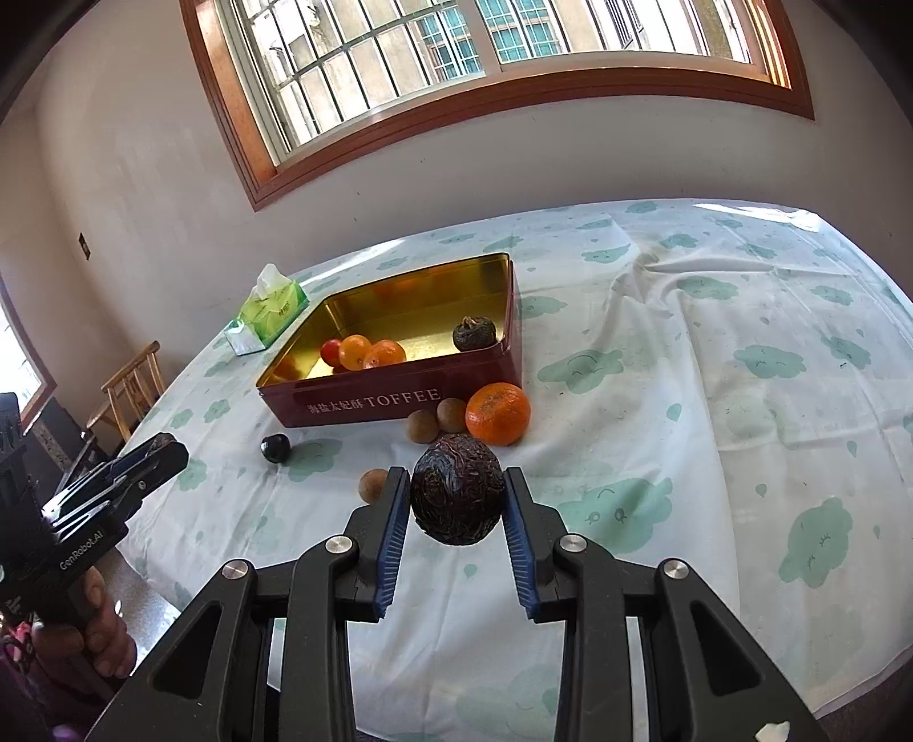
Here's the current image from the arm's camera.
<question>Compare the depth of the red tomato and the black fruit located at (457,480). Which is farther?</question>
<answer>The red tomato, I'd say.</answer>
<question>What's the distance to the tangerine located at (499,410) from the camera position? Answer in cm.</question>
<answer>It's 20.9 centimetres away.</answer>
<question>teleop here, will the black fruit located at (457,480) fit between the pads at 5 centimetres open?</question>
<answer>yep</answer>
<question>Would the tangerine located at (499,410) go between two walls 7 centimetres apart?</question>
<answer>yep</answer>
